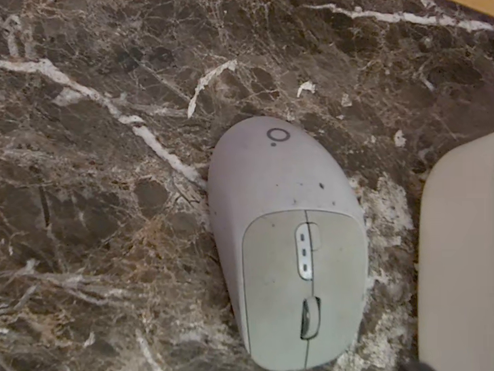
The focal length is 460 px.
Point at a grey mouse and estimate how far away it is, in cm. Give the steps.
Pixel: (281, 201)
Edge pixels: (220, 258), (363, 220)
Apparent span = sqrt((363 - 220)^2 + (258 - 220)^2) = 148 px
Real span ≈ 6.4 cm
Distance = focal length * real span / apparent span = 460 * 6.4 / 148 = 19.9 cm
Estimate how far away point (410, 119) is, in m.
0.262
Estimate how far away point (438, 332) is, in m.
0.208
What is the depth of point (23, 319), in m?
0.191
